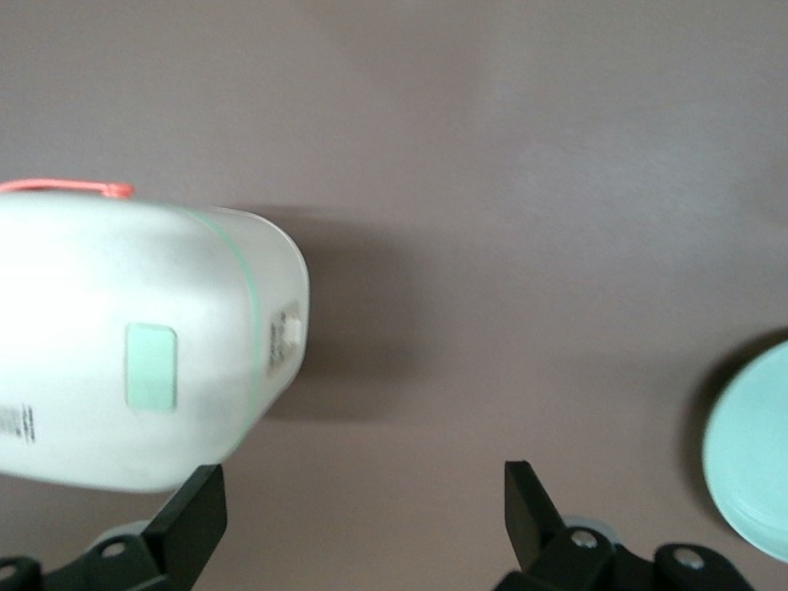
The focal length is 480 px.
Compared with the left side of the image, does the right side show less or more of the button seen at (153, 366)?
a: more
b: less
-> b
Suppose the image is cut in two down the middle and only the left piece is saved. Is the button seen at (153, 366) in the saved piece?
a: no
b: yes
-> b
